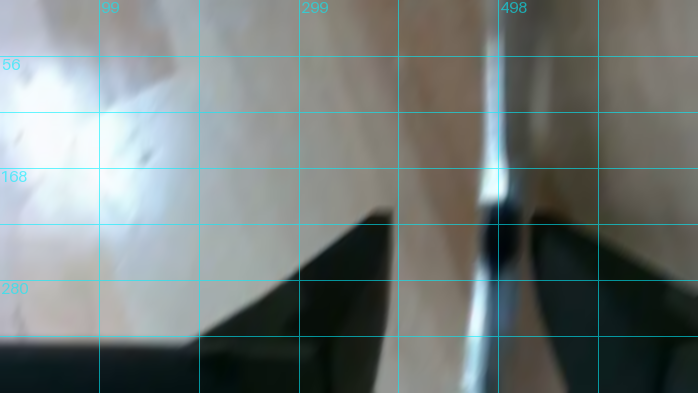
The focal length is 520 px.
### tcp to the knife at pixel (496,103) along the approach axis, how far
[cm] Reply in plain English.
The knife at pixel (496,103) is 2 centimetres ahead.

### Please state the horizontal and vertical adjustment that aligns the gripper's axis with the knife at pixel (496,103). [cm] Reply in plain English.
1 centimetre to the right and 2 centimetres up.

